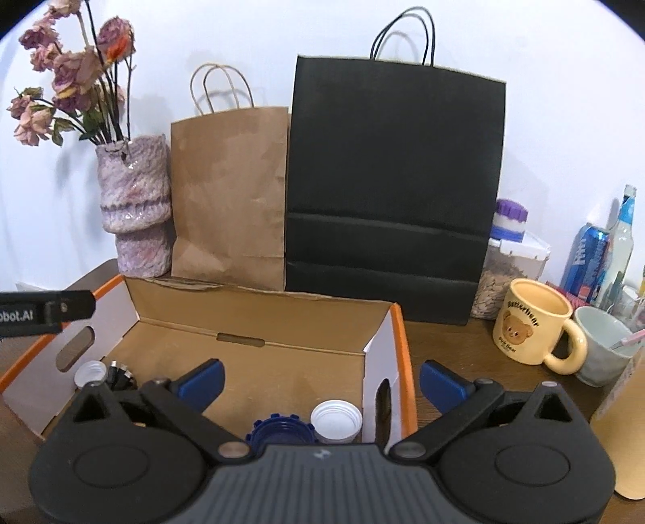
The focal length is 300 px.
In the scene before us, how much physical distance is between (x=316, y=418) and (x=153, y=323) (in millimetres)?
249

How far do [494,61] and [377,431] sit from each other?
0.514 m

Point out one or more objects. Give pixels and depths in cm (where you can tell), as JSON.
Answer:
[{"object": "grey cup", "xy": [600, 346]}, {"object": "yellow bear mug", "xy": [532, 326], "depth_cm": 28.5}, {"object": "black cable", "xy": [119, 375]}, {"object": "white cap", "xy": [336, 419], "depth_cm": 22.4}, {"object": "blue ridged cap", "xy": [282, 431], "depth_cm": 21.4}]

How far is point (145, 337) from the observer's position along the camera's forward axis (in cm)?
31.9

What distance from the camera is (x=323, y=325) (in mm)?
308

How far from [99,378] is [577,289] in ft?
2.328

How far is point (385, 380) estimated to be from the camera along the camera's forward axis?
0.758 ft

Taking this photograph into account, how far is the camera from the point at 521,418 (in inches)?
2.39

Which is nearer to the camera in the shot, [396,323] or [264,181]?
[396,323]

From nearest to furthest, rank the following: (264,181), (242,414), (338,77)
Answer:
(242,414) → (338,77) → (264,181)

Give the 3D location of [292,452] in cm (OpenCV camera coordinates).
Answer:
(-0.6, 3.3, 5.5)

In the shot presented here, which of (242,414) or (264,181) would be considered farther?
(264,181)

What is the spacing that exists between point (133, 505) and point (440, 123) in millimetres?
369

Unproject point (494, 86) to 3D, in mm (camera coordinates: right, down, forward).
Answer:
(195, -234, 241)

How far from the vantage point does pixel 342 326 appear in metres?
0.305

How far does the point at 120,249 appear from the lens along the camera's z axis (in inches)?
16.43

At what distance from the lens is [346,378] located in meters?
0.289

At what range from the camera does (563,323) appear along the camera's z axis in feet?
0.882
